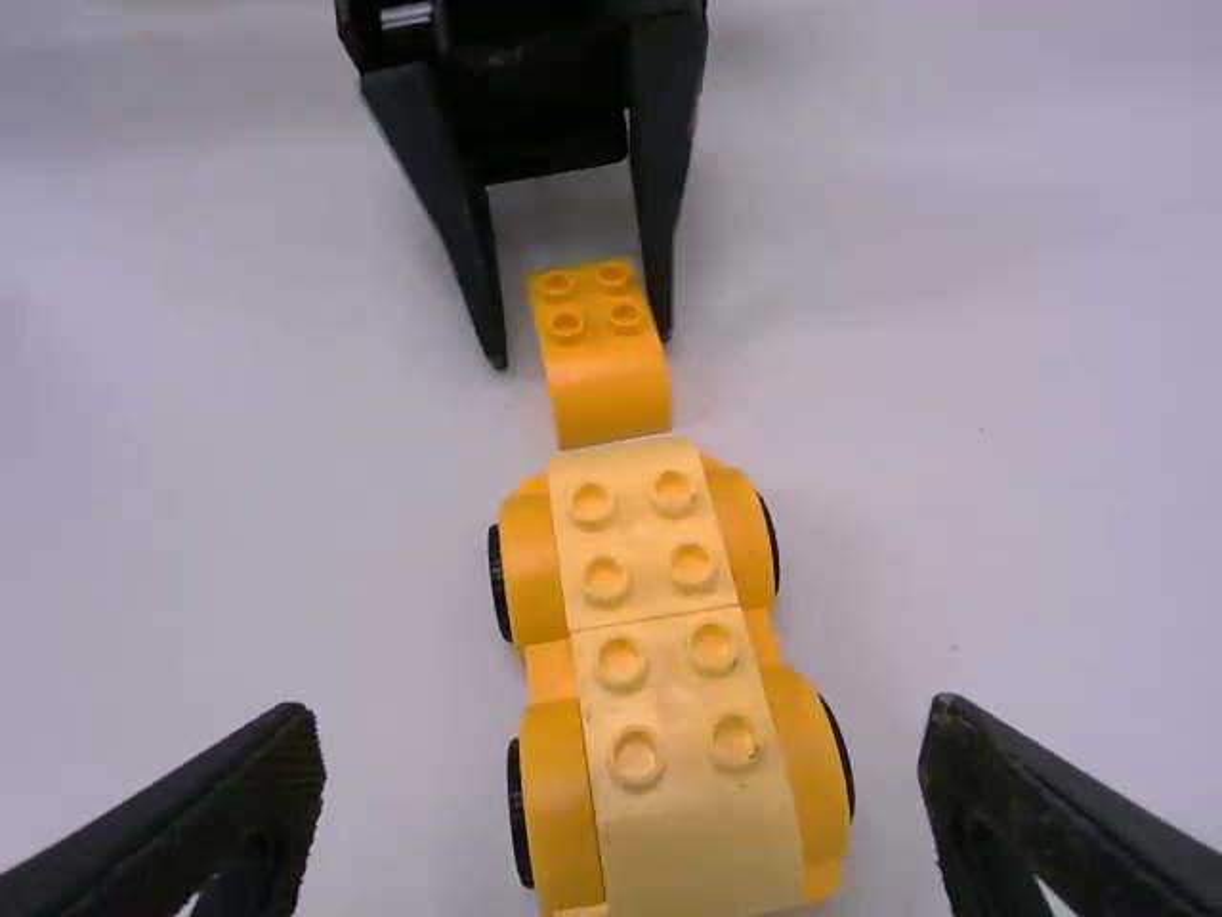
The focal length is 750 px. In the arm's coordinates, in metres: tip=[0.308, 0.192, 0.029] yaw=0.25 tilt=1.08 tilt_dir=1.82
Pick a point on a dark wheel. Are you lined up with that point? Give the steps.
Dark wheel: at (520, 839)
Where the gripper would land if lowered straight down: (618, 794)
Offset right in the picture ≈ -0.017 m
Offset up in the picture ≈ -0.004 m
Picture right, in the arm's axes = (cos(yaw), sin(yaw)) = (cos(0.25), sin(0.25)) = (0.969, 0.247)
Picture up, in the arm's axes = (-sin(yaw), cos(yaw)) = (-0.247, 0.969)
Move = offset right × picture right + offset up × picture up = -0.017 × (0.969, 0.247) + (-0.004) × (-0.247, 0.969) = (-0.015, -0.008) m
New position = tip + move = (0.308, 0.192) + (-0.015, -0.008) = (0.293, 0.184) m
Distance to move = √((-0.015)² + (-0.008)²) = 0.017 m
Lined up (within 0.02 m)? 0.017 < 0.02, so yes
